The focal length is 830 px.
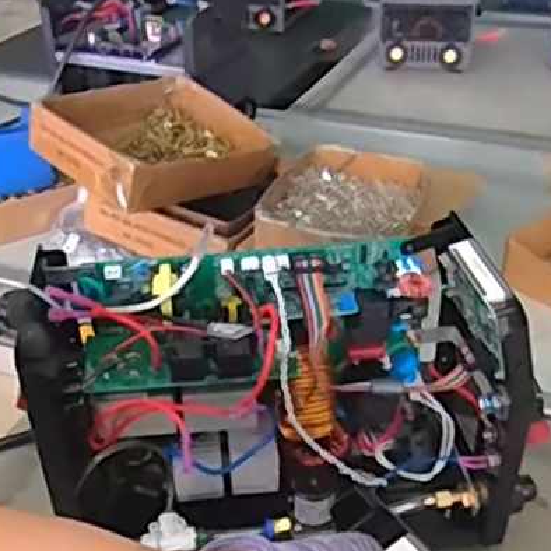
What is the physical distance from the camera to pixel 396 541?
34.4 centimetres

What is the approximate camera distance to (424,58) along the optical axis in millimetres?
1395

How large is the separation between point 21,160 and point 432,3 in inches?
29.07

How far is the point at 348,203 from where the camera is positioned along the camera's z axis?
869 millimetres

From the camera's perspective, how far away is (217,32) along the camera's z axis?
42.47 inches

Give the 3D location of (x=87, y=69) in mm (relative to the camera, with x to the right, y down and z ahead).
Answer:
(-255, -280, 1124)

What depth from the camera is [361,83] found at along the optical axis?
1.373m

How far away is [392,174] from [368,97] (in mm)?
476

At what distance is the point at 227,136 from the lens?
975mm

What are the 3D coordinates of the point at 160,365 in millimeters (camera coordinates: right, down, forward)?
(-72, 56, 516)

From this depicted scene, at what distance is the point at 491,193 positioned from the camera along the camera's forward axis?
3.490ft

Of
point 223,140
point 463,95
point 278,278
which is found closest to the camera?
point 278,278

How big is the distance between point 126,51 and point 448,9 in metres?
0.552

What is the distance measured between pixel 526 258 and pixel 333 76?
0.684 m

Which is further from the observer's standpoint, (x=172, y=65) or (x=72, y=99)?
(x=172, y=65)

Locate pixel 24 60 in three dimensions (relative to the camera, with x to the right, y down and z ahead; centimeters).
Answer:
(-44.8, -38.3, 147.4)

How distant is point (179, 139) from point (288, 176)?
0.163 meters

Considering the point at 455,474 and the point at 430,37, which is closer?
the point at 455,474

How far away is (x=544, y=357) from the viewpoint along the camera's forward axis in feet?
2.458

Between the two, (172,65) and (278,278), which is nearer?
(278,278)

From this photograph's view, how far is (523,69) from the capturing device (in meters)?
1.379

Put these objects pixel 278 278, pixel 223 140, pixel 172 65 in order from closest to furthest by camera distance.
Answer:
1. pixel 278 278
2. pixel 223 140
3. pixel 172 65

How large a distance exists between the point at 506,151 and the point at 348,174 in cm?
32.0
